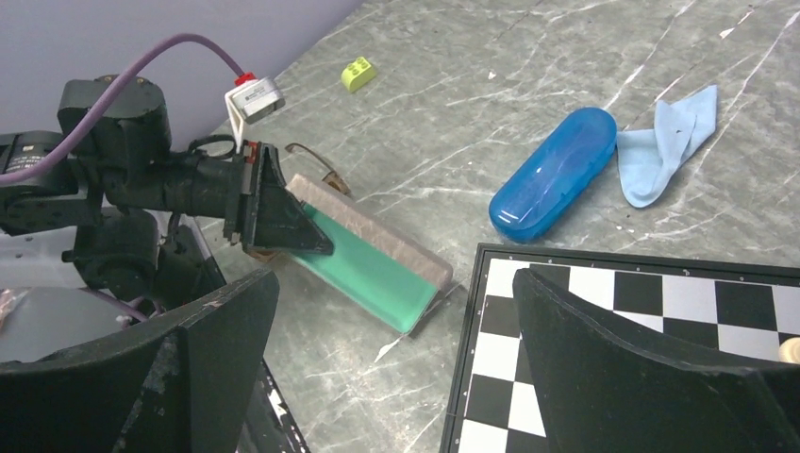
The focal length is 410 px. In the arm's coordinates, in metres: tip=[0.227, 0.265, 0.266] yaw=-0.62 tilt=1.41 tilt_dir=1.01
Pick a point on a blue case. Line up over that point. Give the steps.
Blue case: pixel (537, 193)
Where the gripper would land: (498, 381)
Gap right in the picture ≈ 0.057 m
Gap up in the picture ≈ 0.162 m
Picture right, in the arm's axes = (cos(yaw), sin(yaw)) = (cos(-0.62), sin(-0.62)) = (0.814, -0.581)
Picture up, in the arm's axes = (-sin(yaw), cos(yaw)) = (0.581, 0.814)
Move = gap right · picture right + gap up · picture up = 0.057 · (0.814, -0.581) + 0.162 · (0.581, 0.814) = (0.141, 0.099) m
Target = tip + move = (0.227, 0.265) + (0.141, 0.099) = (0.368, 0.364) m
Length of the move = √(0.141² + 0.099²) = 0.172 m
Lined up already (within 0.02 m)? 0.172 ≥ 0.02, so no
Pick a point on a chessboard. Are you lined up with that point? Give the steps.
Chessboard: pixel (724, 306)
Where the gripper would land: (498, 381)
Gap right in the picture ≈ 0.176 m
Gap up in the picture ≈ 0.044 m
Picture right, in the arm's axes = (cos(yaw), sin(yaw)) = (cos(-0.62), sin(-0.62)) = (0.814, -0.581)
Picture up, in the arm's axes = (-sin(yaw), cos(yaw)) = (0.581, 0.814)
Move = gap right · picture right + gap up · picture up = 0.176 · (0.814, -0.581) + 0.044 · (0.581, 0.814) = (0.169, -0.066) m
Target = tip + move = (0.227, 0.265) + (0.169, -0.066) = (0.396, 0.199) m
Length of the move = √(0.169² + (-0.066)²) = 0.181 m
Lined up (within 0.02 m)? 0.181 ≥ 0.02, so no
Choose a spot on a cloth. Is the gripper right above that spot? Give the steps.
Cloth: pixel (657, 150)
Where the gripper would land: (498, 381)
Gap right in the picture ≈ 0.175 m
Gap up in the picture ≈ 0.204 m
Picture right, in the arm's axes = (cos(yaw), sin(yaw)) = (cos(-0.62), sin(-0.62)) = (0.814, -0.581)
Picture up, in the arm's axes = (-sin(yaw), cos(yaw)) = (0.581, 0.814)
Move = gap right · picture right + gap up · picture up = 0.175 · (0.814, -0.581) + 0.204 · (0.581, 0.814) = (0.261, 0.064) m
Target = tip + move = (0.227, 0.265) + (0.261, 0.064) = (0.488, 0.329) m
Length of the move = √(0.261² + 0.064²) = 0.269 m
Lined up (within 0.02 m)? 0.269 ≥ 0.02, so no
